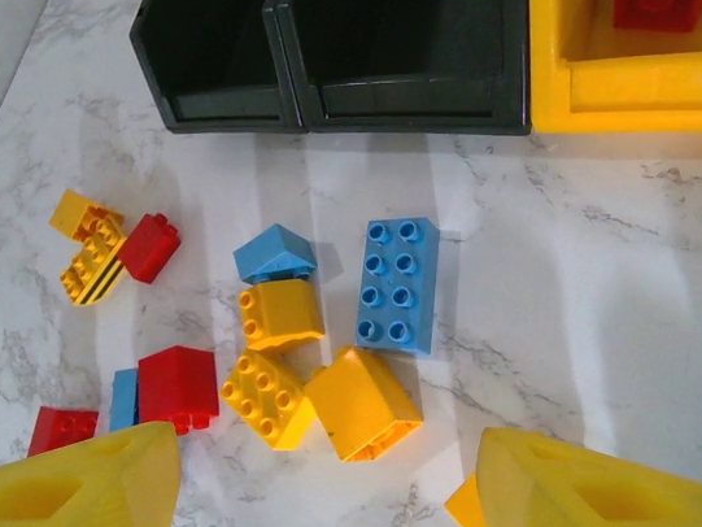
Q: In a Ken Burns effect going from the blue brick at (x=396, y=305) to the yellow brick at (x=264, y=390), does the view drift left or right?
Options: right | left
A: left
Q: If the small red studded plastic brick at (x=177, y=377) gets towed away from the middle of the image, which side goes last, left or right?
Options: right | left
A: right
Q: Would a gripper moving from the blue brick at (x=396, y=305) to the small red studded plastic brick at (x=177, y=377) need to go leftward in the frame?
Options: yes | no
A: yes
